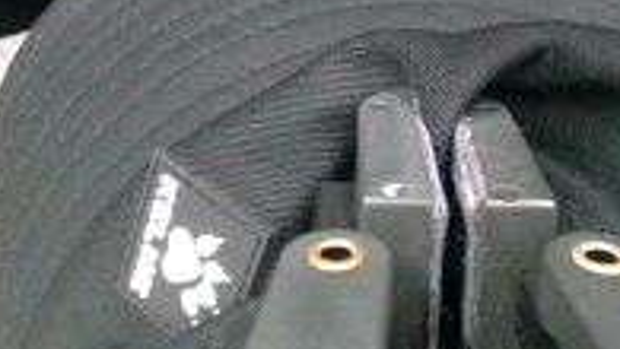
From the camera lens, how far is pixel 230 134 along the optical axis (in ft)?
0.347

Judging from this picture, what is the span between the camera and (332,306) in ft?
0.219

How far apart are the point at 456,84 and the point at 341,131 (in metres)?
0.019

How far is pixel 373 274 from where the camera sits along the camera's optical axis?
7.1cm

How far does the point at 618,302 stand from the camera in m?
0.064

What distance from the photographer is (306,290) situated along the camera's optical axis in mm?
69

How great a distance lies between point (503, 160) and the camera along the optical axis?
3.43 inches

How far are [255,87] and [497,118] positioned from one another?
0.037 meters

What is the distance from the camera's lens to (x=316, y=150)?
106 mm

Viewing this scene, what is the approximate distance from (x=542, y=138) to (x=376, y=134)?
0.137 ft

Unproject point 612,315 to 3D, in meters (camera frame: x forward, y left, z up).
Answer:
(0.063, -0.028, -0.013)

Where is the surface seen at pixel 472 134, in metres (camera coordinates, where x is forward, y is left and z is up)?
(0.094, -0.022, 0.006)

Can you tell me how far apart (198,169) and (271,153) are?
1.1cm

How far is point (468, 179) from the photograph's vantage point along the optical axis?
0.085 meters

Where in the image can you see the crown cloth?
(573, 93)
